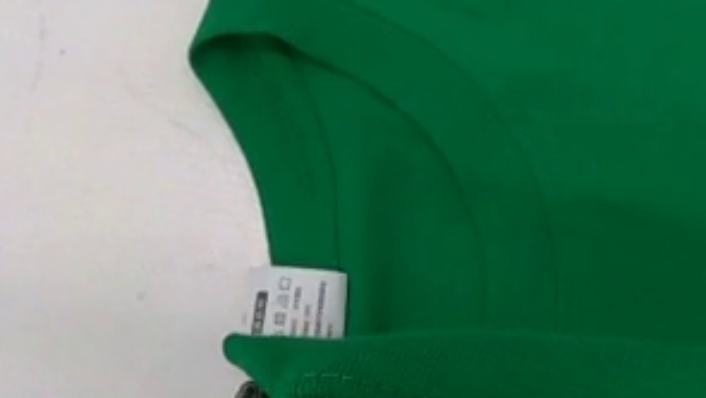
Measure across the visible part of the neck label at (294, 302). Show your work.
Physical span ≈ 2.7 cm
Edges: (252, 302), (345, 302)
Span in pixels = 345 − 252 = 93 px
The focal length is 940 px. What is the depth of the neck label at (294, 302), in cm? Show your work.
Depth = focal length × physical span ÷ span in pixels = 940 × 2.7 ÷ 93 = 27.3 cm
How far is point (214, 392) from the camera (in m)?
0.282
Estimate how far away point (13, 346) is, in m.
0.304
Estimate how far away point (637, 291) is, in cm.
24.9
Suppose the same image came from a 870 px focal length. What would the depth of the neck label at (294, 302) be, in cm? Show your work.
Depth = focal length × physical span ÷ span in pixels = 870 × 2.7 ÷ 93 = 25.3 cm
